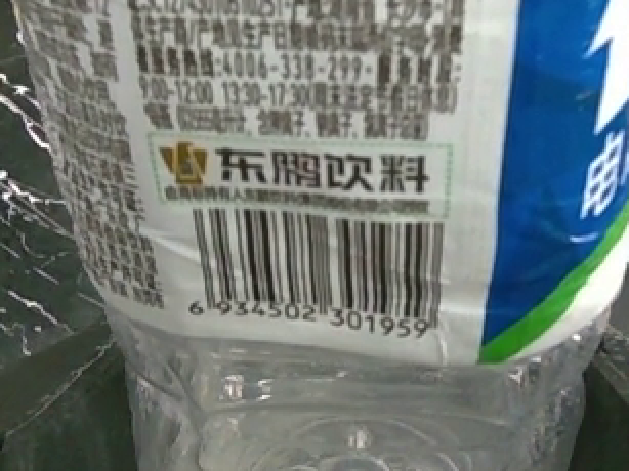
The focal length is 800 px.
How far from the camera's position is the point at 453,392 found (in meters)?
0.09

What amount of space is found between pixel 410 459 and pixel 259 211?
4.2 centimetres

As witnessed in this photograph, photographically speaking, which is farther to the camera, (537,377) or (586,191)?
(537,377)

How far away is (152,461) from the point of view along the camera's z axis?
0.11m

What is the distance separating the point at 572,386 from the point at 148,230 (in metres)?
0.06

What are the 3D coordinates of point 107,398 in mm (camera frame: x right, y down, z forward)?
(-26, 21, 104)

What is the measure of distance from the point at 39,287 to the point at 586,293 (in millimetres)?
331

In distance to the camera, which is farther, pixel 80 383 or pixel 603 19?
pixel 80 383

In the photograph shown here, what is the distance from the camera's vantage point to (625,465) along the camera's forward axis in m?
0.09

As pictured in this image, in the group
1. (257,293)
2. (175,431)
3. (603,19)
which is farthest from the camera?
(175,431)

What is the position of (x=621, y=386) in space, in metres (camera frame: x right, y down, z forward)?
(0.037, 0.018, 0.094)

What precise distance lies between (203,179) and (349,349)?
0.02m

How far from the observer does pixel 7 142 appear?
1.276 ft

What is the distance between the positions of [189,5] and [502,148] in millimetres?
27

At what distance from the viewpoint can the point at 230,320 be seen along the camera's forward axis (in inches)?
3.23

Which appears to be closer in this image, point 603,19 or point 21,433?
point 603,19

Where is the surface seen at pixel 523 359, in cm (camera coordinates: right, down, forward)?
(2.2, 1.3, 8.2)

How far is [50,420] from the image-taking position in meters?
0.09

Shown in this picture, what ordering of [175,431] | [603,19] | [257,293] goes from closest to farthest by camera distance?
[603,19]
[257,293]
[175,431]

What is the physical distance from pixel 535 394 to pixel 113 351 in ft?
0.18

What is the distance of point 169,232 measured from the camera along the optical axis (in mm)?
75

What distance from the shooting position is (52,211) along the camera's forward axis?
1.266 ft

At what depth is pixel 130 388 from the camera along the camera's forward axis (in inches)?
4.15
